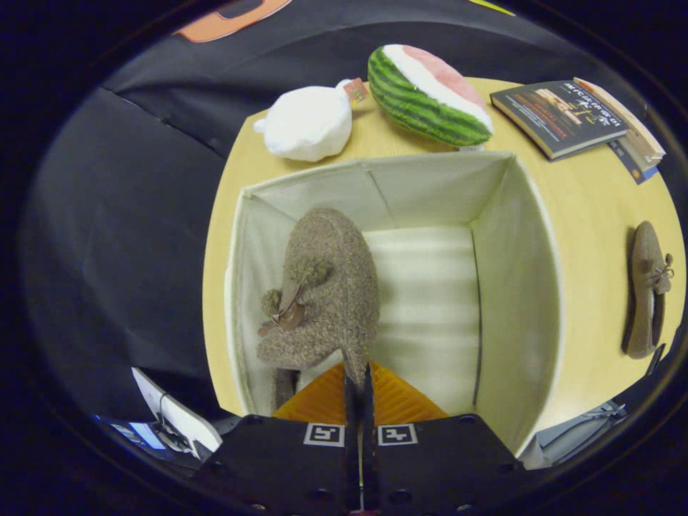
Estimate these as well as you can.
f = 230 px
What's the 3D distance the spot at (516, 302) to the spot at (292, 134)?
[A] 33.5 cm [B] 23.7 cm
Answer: [A] 33.5 cm
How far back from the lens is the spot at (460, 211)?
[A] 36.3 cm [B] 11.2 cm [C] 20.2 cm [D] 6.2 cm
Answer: [C] 20.2 cm
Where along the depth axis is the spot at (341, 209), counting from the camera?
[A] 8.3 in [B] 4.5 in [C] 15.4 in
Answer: [A] 8.3 in
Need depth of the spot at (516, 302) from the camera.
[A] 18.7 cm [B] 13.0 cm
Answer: [B] 13.0 cm
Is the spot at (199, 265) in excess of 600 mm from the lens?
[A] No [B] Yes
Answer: [B] Yes
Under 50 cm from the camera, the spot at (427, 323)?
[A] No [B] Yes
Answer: [B] Yes
